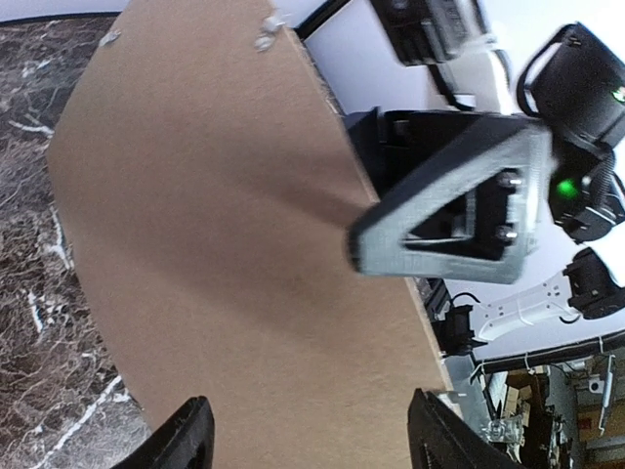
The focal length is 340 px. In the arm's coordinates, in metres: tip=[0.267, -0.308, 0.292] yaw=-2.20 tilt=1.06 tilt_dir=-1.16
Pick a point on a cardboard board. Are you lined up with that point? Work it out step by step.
Cardboard board: at (211, 188)
Where the gripper would land if it went straight down: (127, 380)
Gap right in the picture ~ -0.017 m, after correcting for the viewing angle (in raw pixels, the point is right of the landing spot)
Gap up in the picture ~ 0.099 m
Picture right, in the arm's axes = (cos(yaw), sin(yaw)) = (cos(-2.20), sin(-2.20)) = (-0.589, -0.808)
Picture up, in the arm's axes = (-sin(yaw), cos(yaw)) = (0.808, -0.589)
Move = gap right * picture right + gap up * picture up = -0.017 * (-0.589, -0.808) + 0.099 * (0.808, -0.589) = (0.090, -0.045) m
New position = tip + move = (0.267, -0.308) + (0.090, -0.045) = (0.357, -0.353) m
Distance to move = sqrt(0.090**2 + (-0.045)**2) = 0.101 m
Lined up (within 0.02 m)? 0.101 >= 0.02, so no
